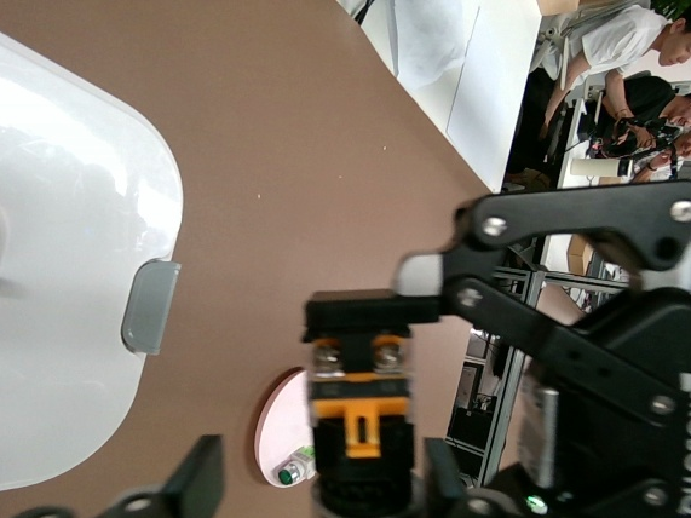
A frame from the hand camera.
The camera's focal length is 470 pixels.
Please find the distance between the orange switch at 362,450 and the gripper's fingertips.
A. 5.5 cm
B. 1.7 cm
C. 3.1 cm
C.
